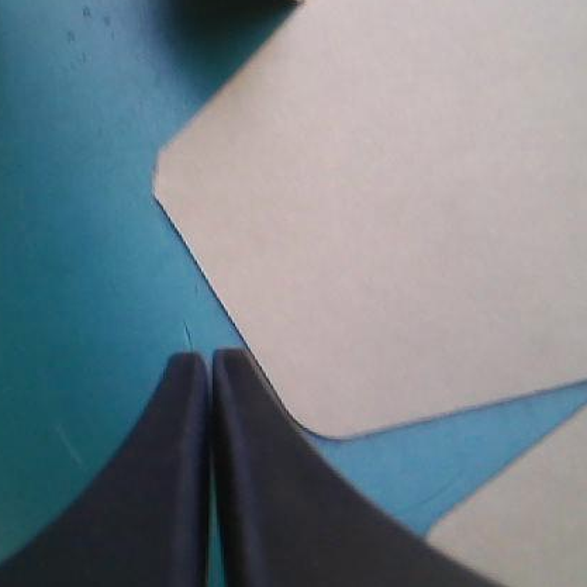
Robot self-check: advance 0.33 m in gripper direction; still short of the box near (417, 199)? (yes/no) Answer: No.
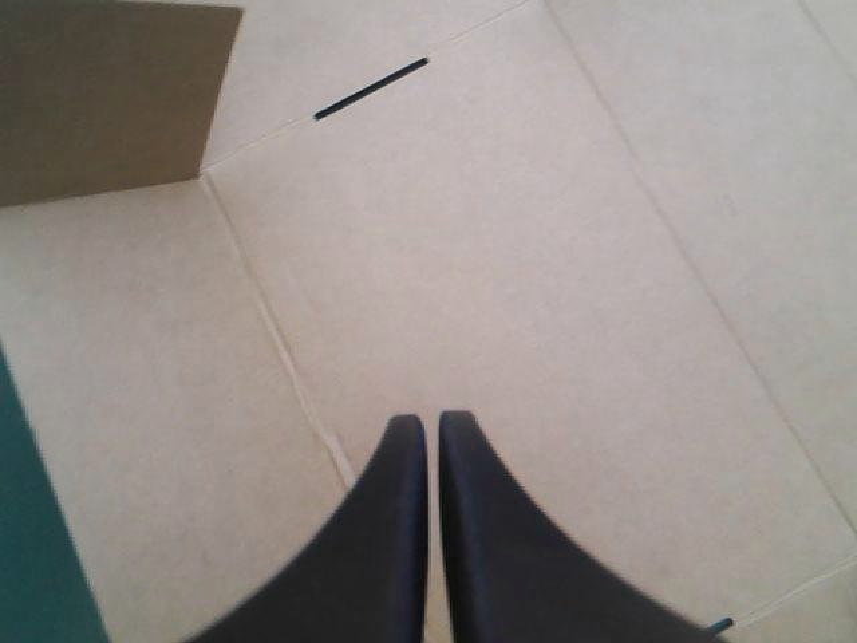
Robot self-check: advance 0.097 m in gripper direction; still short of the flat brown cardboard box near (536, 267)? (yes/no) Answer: Yes.
